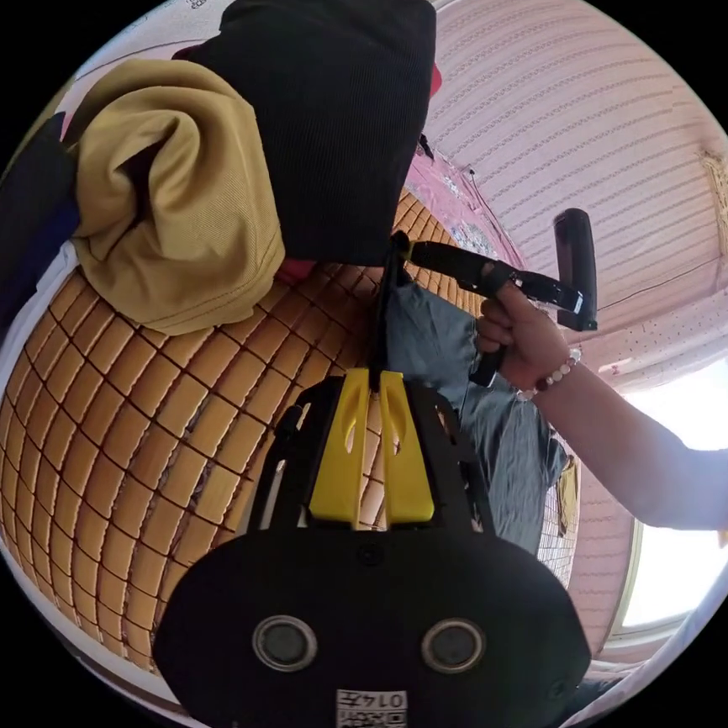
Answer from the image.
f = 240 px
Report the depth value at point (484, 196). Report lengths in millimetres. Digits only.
1081

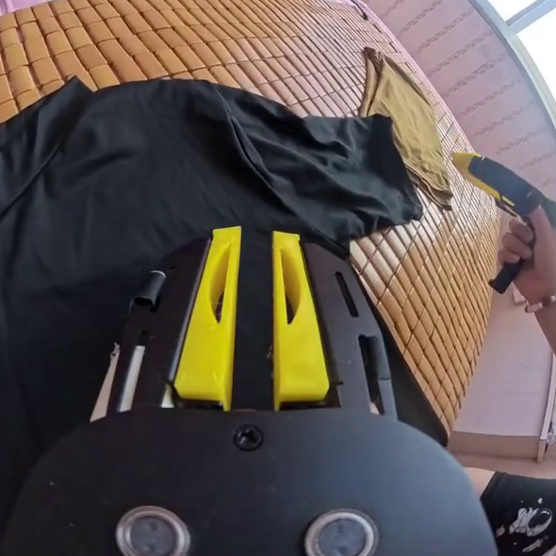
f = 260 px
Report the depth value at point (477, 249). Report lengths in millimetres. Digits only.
477

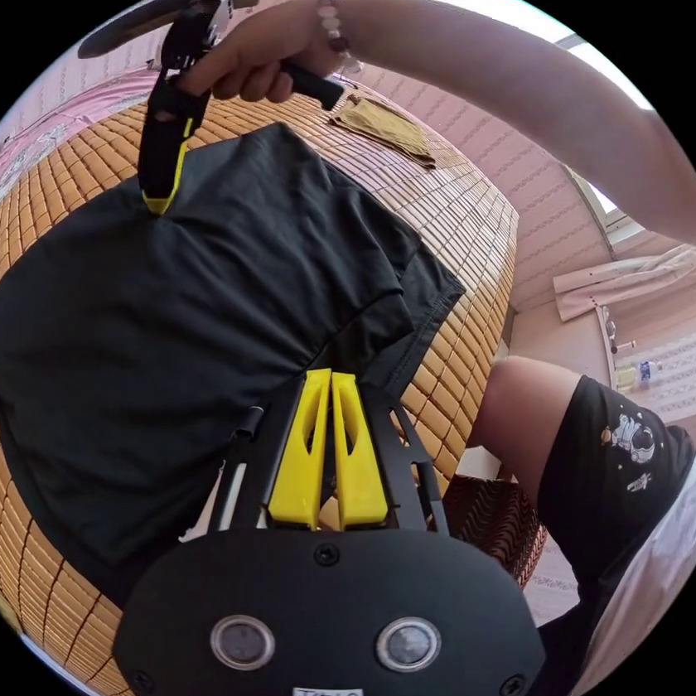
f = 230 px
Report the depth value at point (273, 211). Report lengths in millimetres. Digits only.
185

